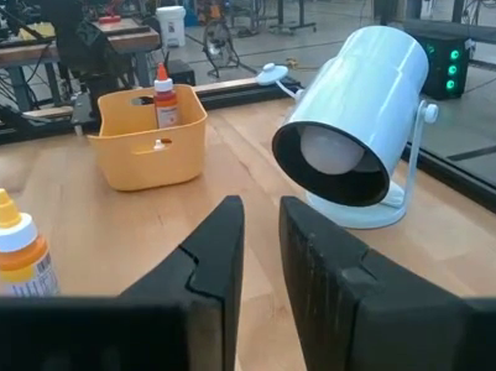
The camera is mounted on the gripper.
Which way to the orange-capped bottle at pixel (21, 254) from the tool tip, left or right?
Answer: left
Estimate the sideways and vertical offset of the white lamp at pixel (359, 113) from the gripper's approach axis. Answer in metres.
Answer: 0.096 right, 0.032 down
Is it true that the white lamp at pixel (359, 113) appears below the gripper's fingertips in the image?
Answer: no
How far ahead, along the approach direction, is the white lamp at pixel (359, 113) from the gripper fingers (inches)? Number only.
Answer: 8.7
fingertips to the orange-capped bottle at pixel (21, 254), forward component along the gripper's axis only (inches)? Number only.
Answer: 4.8
